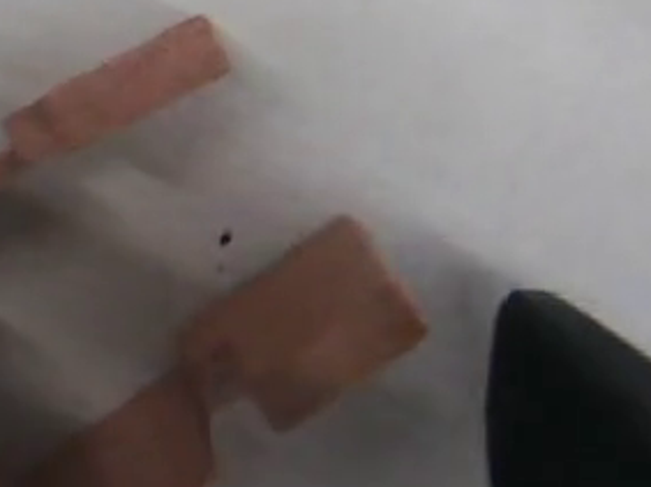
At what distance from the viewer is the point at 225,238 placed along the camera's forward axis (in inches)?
5.09

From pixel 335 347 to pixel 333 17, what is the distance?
3.6 centimetres

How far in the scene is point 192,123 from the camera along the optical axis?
126 mm

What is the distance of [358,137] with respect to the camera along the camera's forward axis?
5.06 inches

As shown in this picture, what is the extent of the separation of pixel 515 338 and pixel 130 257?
0.043m

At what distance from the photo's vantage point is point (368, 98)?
128mm

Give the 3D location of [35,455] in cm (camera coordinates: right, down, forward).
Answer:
(-3.3, 2.4, 13.1)

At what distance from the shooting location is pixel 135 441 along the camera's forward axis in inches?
4.96

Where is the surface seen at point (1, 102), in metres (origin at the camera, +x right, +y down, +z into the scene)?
(-0.036, -0.016, 0.123)

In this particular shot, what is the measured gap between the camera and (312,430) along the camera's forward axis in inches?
5.27

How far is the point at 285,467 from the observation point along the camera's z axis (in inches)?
5.29

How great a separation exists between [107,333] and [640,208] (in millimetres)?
61

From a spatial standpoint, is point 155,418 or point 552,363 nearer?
point 552,363

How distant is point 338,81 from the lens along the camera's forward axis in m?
0.127

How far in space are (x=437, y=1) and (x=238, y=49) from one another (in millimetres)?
23

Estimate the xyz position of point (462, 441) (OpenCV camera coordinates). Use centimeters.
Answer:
(1.5, 2.2, 13.6)

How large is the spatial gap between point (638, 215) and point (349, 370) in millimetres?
38

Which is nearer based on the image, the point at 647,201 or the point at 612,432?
the point at 612,432

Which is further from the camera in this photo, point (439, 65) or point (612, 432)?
point (439, 65)

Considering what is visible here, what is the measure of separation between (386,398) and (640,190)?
0.120 ft

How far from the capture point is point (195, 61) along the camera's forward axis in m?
0.103
